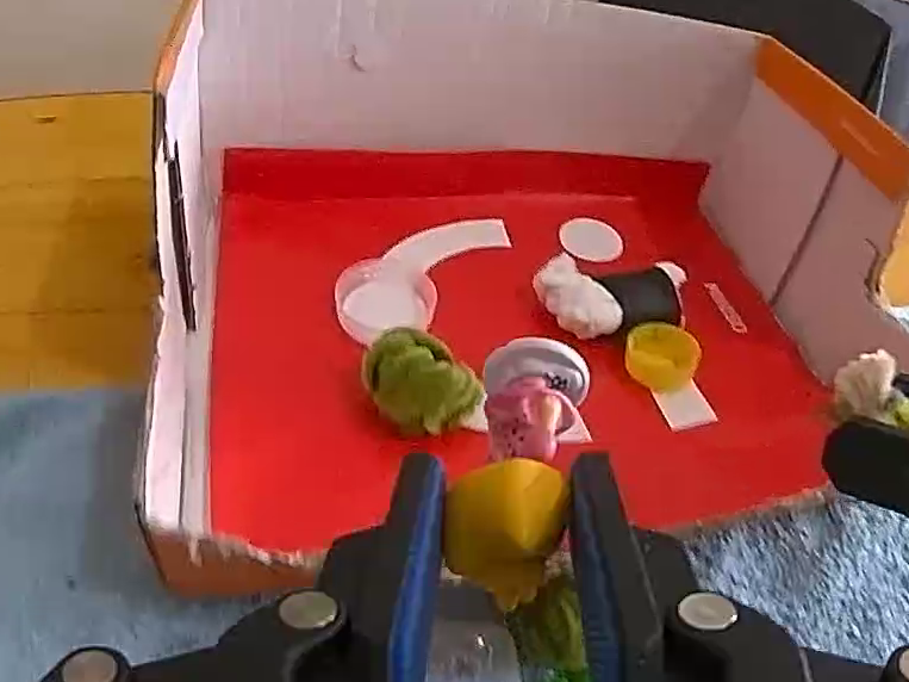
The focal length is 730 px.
### To slide the green yarn ball at (417,377) away from the black-and-white roll at (612,295), which way do I push it, left or right, from the camera's view?
Left.

### For an observer opposite the camera and looking at it, does the green yarn ball at (417,377) appear to the right of the yellow cap at (661,357)?
Yes.

### In the picture, is moving to the yellow cap at (661,357) from the centre a move away from or towards the left edge?
Away from.

